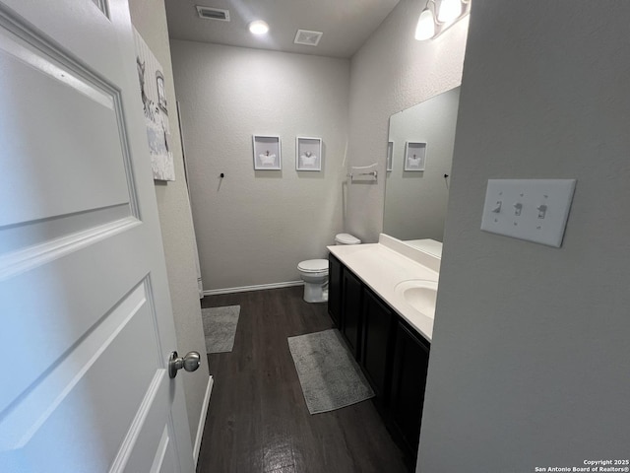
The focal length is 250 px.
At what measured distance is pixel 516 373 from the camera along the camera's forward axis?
1.85 ft

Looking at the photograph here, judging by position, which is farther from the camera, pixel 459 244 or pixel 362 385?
pixel 362 385

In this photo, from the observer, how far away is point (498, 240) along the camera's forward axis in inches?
23.0

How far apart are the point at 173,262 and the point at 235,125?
2026 mm

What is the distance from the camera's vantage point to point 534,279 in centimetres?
52

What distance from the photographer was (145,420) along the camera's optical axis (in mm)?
528

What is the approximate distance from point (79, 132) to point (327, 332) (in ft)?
7.34

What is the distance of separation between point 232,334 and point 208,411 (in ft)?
2.56

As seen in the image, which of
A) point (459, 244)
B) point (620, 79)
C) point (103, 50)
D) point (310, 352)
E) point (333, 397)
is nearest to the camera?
point (620, 79)

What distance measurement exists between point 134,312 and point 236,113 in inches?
102

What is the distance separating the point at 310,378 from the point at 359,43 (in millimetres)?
3040

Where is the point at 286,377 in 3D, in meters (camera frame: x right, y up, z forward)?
(-0.20, -1.02, 1.78)

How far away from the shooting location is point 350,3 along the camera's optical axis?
188cm

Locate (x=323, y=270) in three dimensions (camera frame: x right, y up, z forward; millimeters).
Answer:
(90, -367, 2662)

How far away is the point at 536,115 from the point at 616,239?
27 centimetres

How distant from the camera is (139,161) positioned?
578 millimetres

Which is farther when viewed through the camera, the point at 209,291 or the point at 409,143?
the point at 209,291

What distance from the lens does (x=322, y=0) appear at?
1.84m

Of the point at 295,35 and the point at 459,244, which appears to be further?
the point at 295,35

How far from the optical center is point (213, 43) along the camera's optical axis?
2.43 m

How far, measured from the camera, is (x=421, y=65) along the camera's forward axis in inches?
66.1

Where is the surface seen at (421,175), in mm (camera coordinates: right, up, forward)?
(792, 449, 1828)

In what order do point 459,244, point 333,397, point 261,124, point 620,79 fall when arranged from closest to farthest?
1. point 620,79
2. point 459,244
3. point 333,397
4. point 261,124
